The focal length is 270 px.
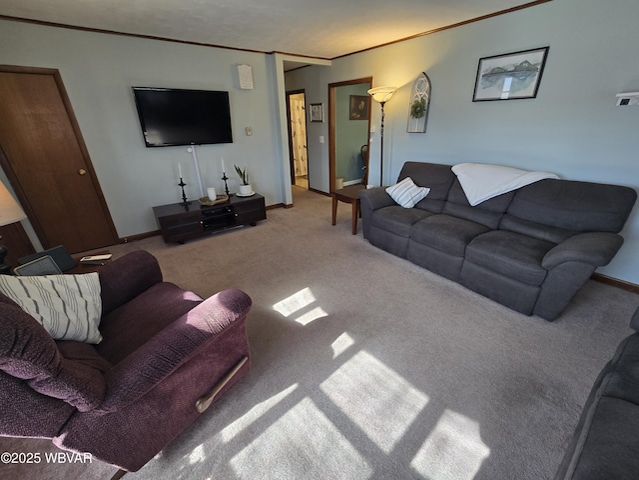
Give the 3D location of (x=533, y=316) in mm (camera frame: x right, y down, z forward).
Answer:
(1631, 582, 2072)

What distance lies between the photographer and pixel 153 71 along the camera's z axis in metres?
3.26

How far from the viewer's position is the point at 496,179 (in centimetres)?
270

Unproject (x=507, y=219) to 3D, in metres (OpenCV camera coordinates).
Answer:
(1.78, -0.19, 2.57)

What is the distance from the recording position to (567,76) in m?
2.39

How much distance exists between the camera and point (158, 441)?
1.15 m

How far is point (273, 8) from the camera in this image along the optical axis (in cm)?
244

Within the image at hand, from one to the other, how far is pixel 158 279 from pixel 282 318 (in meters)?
0.91

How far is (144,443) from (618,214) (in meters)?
3.28

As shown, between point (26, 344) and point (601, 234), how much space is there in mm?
3150

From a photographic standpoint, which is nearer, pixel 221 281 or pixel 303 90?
pixel 221 281

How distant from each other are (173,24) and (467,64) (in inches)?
124

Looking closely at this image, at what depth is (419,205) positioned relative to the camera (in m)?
3.23

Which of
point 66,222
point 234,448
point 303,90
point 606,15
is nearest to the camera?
point 234,448

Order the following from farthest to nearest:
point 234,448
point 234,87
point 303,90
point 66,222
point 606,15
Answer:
1. point 303,90
2. point 234,87
3. point 66,222
4. point 606,15
5. point 234,448

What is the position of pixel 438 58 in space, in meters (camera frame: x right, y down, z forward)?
(1.41, -2.14, 3.22)

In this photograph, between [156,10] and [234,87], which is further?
[234,87]

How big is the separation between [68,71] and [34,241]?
186 centimetres

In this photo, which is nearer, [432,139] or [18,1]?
[18,1]

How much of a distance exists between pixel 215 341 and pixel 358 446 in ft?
2.74

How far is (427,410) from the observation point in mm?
1426

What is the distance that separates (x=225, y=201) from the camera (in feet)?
12.2

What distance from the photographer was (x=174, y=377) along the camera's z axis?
1.13 metres
